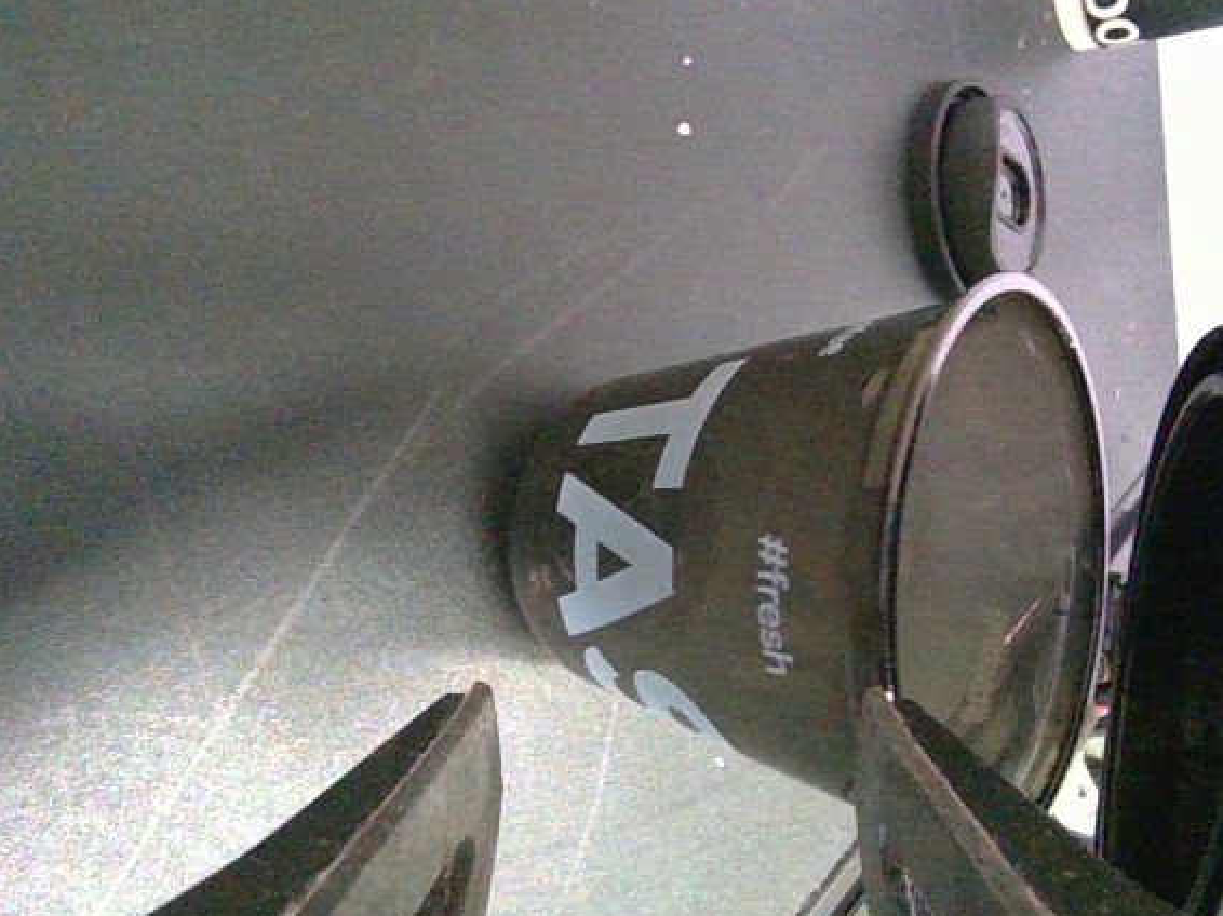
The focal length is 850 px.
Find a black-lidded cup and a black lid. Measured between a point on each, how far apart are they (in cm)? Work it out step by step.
Black-lidded cup: at (761, 534), depth ≈ 11.4 cm
Black lid: at (1221, 584), depth ≈ 11.9 cm
Gap in the image plane ≈ 6.6 cm
Depth gap = 11.9 - 11.4 = 0.5 cm
Total distance = sqrt(gap in the image plane^2 + depth gap^2) = sqrt(6.6^2 + 0.5^2) = 6.6 cm
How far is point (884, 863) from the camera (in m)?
0.09
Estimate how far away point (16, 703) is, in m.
0.11
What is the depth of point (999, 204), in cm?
29.7
